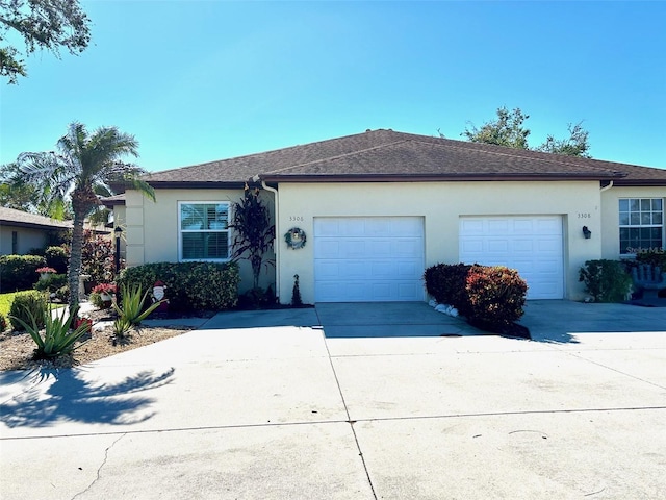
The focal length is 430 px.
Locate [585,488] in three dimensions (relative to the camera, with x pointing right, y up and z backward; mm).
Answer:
(1741, -1641, -2969)

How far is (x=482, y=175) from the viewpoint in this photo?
10.9m

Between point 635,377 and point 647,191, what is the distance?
9730 millimetres

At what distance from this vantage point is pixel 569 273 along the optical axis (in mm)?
11383

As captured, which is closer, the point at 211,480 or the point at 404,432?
the point at 211,480

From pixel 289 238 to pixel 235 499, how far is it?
8219 mm

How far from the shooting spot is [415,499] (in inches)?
113

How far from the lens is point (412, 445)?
12.0ft

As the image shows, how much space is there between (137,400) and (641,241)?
14022mm

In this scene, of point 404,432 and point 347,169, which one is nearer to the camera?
point 404,432

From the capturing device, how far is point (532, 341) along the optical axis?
291 inches

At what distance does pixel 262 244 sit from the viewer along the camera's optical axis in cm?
1191

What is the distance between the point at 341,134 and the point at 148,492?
56.0 feet

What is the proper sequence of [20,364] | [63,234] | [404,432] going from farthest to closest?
1. [63,234]
2. [20,364]
3. [404,432]

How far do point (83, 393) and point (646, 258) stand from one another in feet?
44.8

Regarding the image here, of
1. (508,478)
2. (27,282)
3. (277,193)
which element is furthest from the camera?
(27,282)

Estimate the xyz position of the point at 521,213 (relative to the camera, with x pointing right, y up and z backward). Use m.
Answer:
(4.98, 0.97, -11.34)

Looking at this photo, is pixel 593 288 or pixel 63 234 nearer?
pixel 593 288

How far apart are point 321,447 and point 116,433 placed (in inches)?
75.7

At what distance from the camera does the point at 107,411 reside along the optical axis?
4.49 meters

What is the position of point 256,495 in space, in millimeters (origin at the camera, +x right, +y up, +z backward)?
(-524, -1678, -2945)

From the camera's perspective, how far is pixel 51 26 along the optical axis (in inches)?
379

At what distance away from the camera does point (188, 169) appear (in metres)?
13.0
